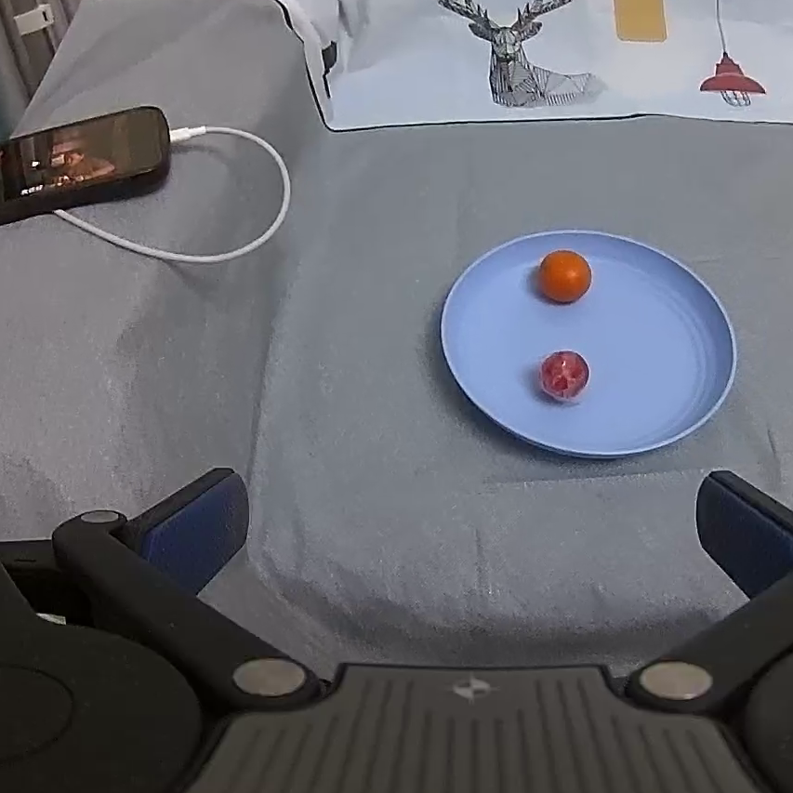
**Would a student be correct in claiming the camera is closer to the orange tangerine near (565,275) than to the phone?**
no

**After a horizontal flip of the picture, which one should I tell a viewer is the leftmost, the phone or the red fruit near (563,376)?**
the red fruit

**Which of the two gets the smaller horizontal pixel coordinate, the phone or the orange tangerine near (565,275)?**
the phone

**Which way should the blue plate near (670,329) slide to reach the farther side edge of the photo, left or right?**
left

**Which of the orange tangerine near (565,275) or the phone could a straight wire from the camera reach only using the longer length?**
the orange tangerine

